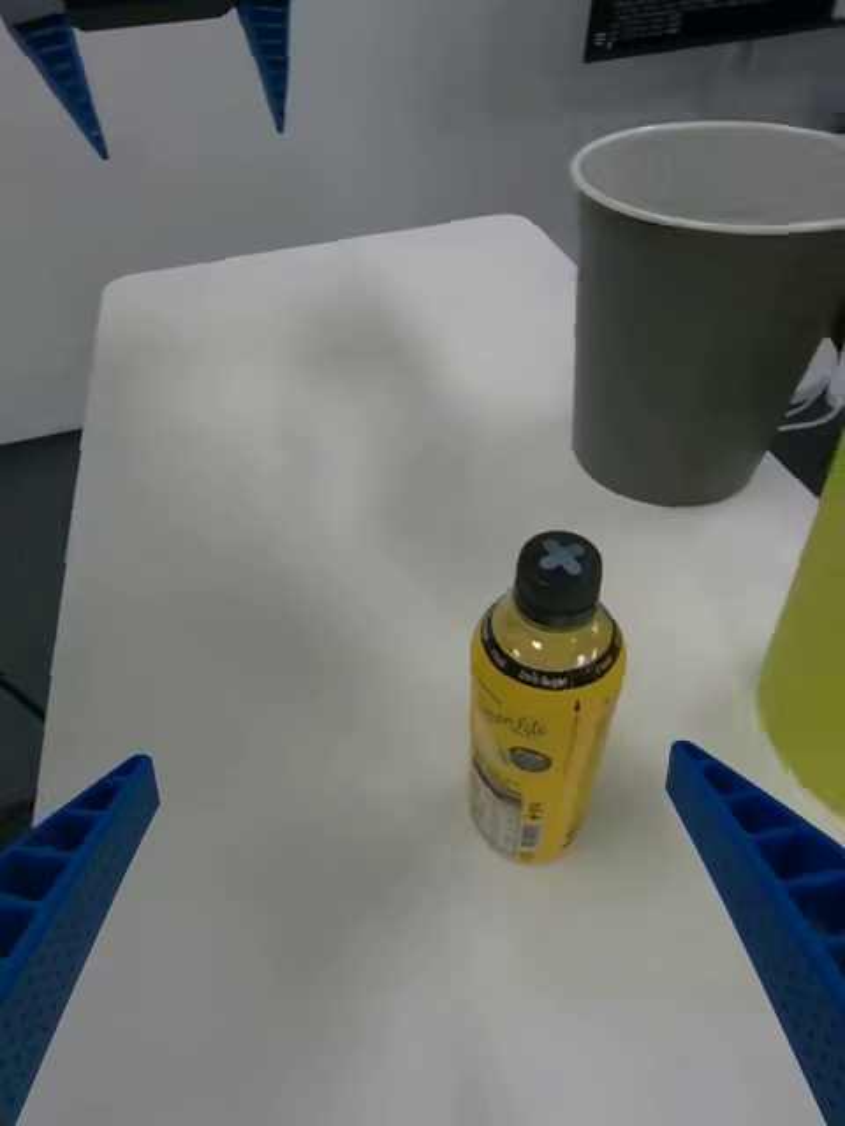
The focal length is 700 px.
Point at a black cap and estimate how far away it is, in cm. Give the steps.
Location: (553, 581)
Opposite edges: (558, 532), (558, 625)
Size in pixels = 625 - 532 = 93 px
Real size: about 3.4 cm
Depth = focal length * real size / size in pixels = 700 * 3.4 / 93 = 25.6 cm
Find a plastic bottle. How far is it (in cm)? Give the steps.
Location: (546, 674)
Opposite edges: (472, 694), (617, 698)
Size in pixels = sqrt((617 - 472)^2 + (698 - 694)^2) = 145 px
Real size: about 5.8 cm
Depth = focal length * real size / size in pixels = 700 * 5.8 / 145 = 28.0 cm
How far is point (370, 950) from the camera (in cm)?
34.8
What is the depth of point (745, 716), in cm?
43.5
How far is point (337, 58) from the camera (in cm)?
156.5
